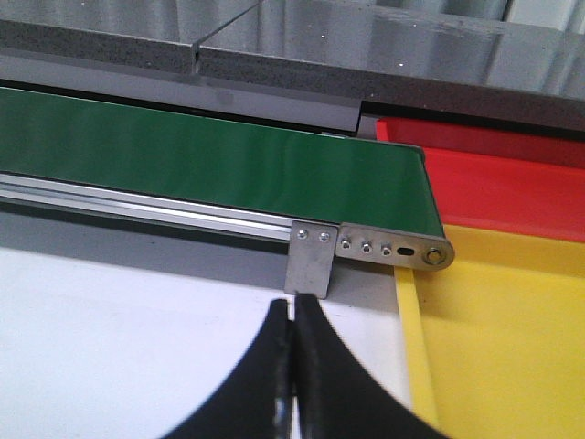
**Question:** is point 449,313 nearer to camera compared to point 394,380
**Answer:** Nope.

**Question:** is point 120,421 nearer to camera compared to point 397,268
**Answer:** Yep.

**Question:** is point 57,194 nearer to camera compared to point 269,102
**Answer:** Yep.

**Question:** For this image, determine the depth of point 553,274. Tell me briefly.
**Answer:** 0.397 m.

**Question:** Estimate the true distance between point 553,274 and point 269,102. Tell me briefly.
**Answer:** My estimate is 0.398 m.

